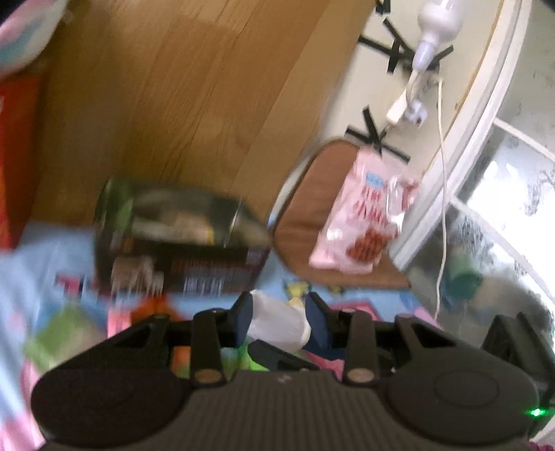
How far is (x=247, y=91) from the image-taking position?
0.298 metres

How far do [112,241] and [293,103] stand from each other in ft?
0.955

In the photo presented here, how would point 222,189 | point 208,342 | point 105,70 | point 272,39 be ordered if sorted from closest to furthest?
point 208,342 → point 105,70 → point 272,39 → point 222,189

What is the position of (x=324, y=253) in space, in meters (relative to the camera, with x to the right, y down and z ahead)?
(0.074, 0.029, 0.469)

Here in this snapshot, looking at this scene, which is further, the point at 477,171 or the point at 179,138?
the point at 477,171

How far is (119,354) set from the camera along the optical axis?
0.060m

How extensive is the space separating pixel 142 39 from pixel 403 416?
36.9 centimetres

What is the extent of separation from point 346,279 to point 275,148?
0.844 feet

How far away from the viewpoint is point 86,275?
0.221 metres

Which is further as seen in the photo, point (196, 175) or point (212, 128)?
point (196, 175)

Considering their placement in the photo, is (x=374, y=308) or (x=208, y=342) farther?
(x=374, y=308)

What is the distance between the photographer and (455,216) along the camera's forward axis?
0.579 m

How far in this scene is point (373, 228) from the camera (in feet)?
1.444

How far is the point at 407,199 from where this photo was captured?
0.493m

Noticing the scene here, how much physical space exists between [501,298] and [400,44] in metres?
0.620

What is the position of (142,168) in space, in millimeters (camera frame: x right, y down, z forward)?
(-195, -95, 309)

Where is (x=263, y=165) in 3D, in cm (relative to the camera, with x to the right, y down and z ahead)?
(-3.2, -11.3, 39.3)

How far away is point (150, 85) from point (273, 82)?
6.39 inches

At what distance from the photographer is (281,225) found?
48.4 centimetres

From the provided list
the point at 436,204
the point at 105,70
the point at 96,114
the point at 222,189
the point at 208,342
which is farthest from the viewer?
the point at 436,204

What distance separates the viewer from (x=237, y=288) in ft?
1.015

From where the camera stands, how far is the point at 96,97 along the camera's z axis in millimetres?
218

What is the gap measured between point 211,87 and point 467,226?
0.654m
